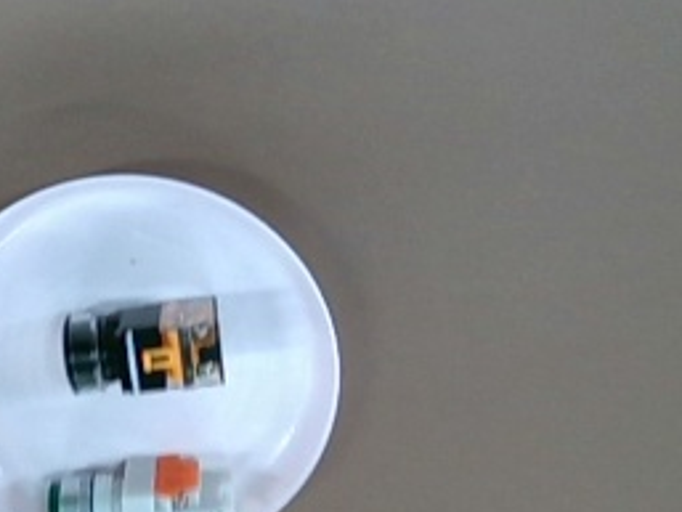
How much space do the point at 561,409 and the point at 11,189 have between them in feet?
0.88

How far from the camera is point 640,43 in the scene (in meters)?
0.45

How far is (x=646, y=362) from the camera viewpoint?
494 mm

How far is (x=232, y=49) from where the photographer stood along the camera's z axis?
1.398 ft

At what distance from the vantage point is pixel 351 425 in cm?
48.3

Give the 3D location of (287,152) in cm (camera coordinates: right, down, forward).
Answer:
(-2.4, -4.4, 44.3)

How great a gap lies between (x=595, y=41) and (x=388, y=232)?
11.4 centimetres

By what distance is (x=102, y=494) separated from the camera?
44.8 cm

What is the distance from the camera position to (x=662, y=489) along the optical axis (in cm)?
51.5

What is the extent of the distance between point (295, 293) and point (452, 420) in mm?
98

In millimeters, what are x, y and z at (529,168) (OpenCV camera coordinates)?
(78, -37, 460)

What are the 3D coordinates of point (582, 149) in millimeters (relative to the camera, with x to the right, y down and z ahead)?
(100, -45, 461)

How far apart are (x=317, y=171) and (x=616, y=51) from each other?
13.2 centimetres

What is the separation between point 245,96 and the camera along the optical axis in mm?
433

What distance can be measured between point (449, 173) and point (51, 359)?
19.3 centimetres

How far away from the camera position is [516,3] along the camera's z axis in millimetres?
438

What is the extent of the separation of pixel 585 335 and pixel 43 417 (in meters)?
0.25

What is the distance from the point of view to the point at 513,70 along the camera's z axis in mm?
446
